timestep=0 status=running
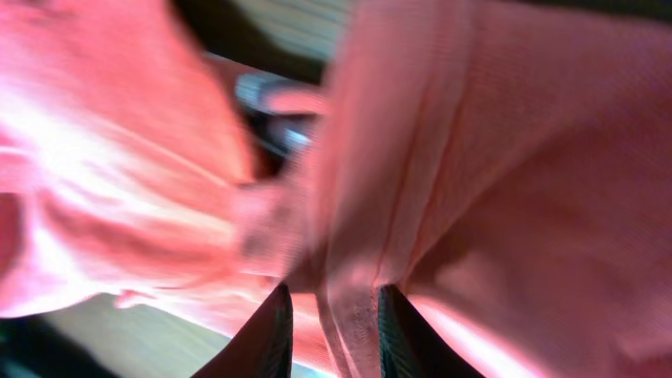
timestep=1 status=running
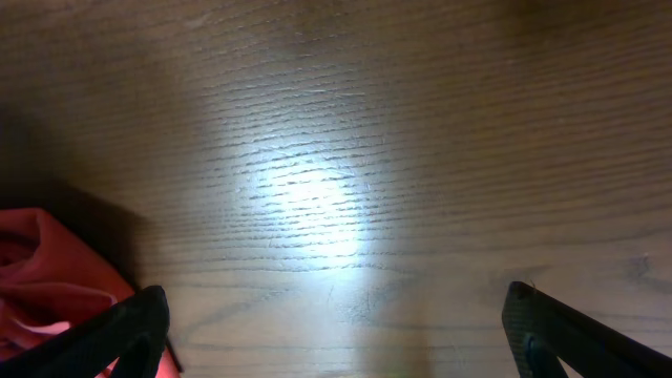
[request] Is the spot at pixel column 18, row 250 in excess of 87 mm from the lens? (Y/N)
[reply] Y
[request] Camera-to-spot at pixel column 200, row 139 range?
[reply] 176 mm
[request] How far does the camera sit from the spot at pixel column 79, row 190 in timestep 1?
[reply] 195 mm
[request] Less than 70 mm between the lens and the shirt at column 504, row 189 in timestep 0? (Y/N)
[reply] N
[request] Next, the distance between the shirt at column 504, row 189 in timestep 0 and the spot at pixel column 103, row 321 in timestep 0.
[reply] 283 mm
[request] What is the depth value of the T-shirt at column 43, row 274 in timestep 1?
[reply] 181 mm
